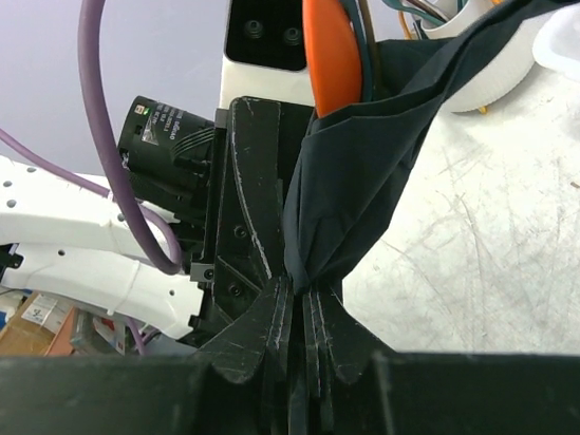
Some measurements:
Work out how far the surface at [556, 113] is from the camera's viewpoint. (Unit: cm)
44.8 centimetres
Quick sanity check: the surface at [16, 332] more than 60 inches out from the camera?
no
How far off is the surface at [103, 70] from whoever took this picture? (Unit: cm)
61.1 centimetres
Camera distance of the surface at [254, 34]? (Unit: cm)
18.2 centimetres
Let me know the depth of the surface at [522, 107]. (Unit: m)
0.486 metres
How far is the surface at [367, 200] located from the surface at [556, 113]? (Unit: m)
0.443 metres
